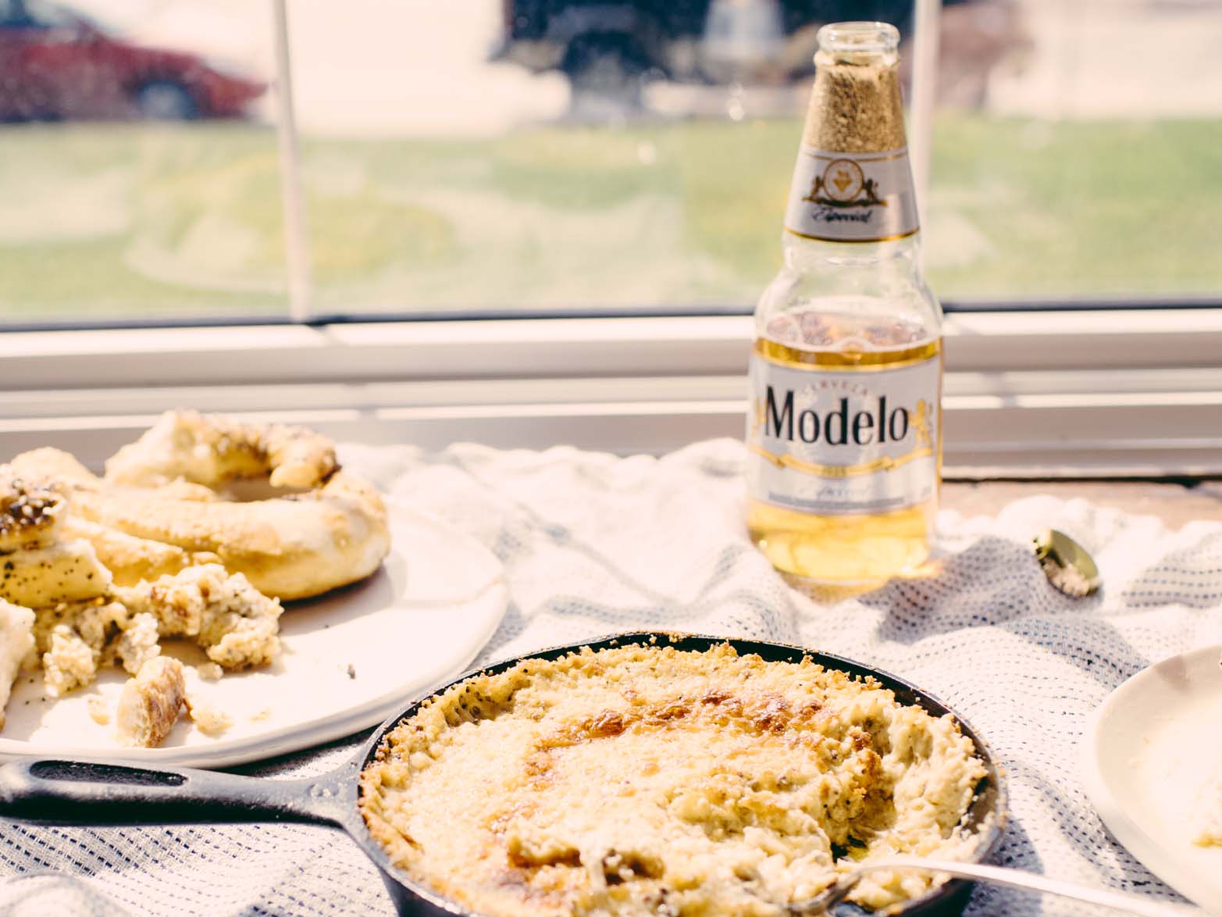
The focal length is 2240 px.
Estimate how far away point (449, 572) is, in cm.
92.0
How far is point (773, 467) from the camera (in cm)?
87.5
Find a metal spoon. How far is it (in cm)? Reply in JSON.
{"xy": [1072, 890], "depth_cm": 62.4}
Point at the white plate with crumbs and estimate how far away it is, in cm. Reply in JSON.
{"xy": [274, 699], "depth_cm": 82.1}
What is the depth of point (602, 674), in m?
0.75
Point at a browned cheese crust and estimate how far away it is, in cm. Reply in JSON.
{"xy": [664, 793], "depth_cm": 67.7}
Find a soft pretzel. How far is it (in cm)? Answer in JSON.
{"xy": [262, 529], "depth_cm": 88.2}
